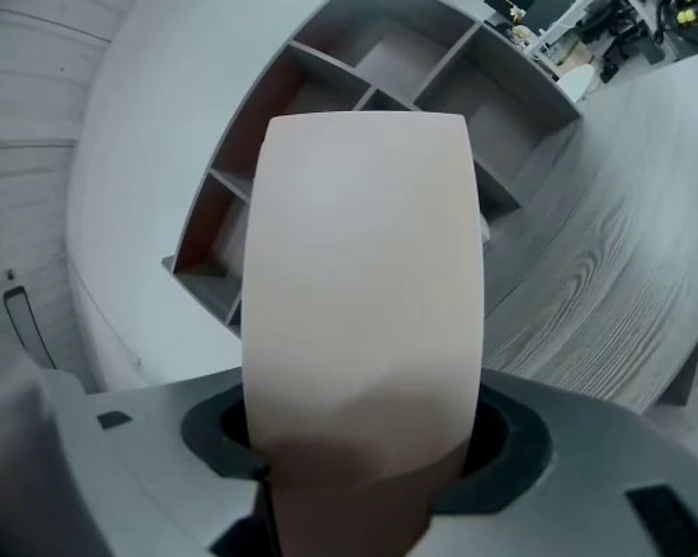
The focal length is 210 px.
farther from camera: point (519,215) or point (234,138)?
point (234,138)
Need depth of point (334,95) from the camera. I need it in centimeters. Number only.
38.4
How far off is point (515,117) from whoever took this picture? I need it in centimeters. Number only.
32.0
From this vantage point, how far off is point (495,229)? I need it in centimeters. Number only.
34.2
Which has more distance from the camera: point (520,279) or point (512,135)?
point (512,135)
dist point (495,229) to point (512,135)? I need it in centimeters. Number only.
25.3
